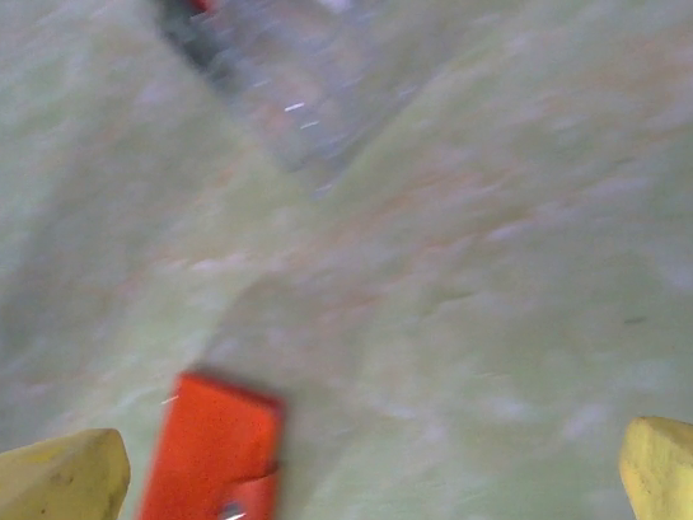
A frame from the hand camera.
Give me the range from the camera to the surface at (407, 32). 11.1 inches.
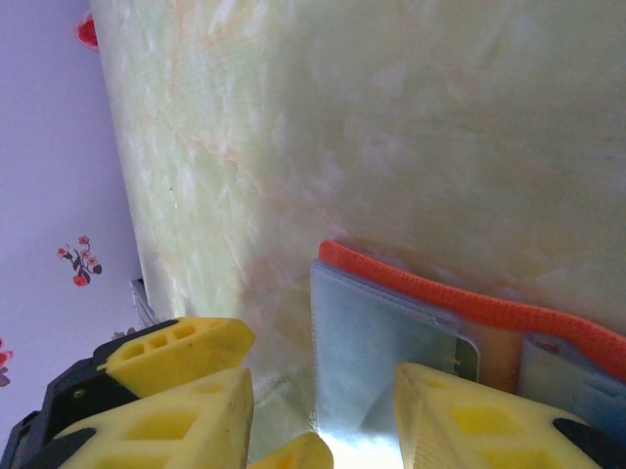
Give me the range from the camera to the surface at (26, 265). 18.4 inches.
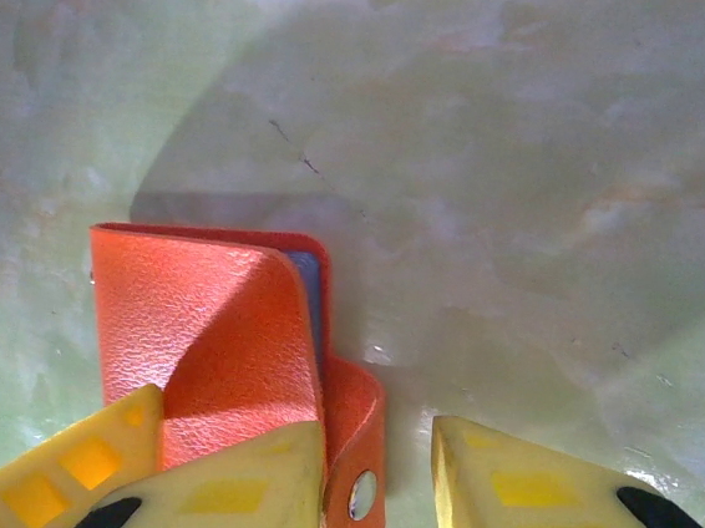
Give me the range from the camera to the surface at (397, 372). 4.6 inches.
